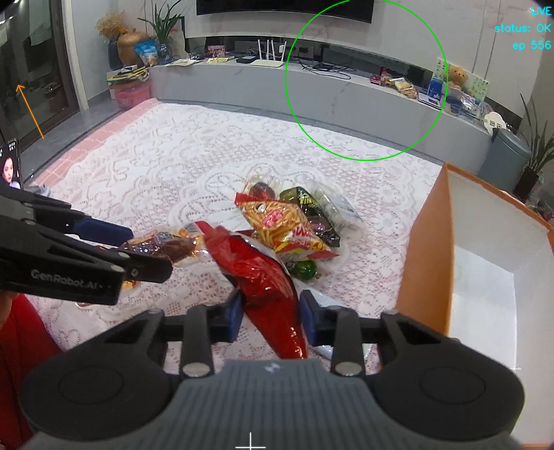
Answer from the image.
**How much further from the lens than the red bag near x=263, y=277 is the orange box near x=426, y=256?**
9.7 cm

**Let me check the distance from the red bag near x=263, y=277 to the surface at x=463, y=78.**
173.4 cm

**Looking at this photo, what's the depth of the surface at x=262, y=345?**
22.7 cm

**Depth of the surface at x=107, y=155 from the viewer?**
44.5 cm

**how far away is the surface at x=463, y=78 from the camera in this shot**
102.4 cm

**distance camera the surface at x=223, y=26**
142.0 cm

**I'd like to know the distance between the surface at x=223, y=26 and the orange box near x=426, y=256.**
201.3 cm

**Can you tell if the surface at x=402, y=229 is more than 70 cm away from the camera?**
no

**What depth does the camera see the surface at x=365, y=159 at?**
45.4 cm

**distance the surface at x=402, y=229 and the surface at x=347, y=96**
126.1 cm

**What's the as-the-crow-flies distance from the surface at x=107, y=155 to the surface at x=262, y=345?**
48.3 cm

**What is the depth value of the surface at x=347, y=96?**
129.5 cm

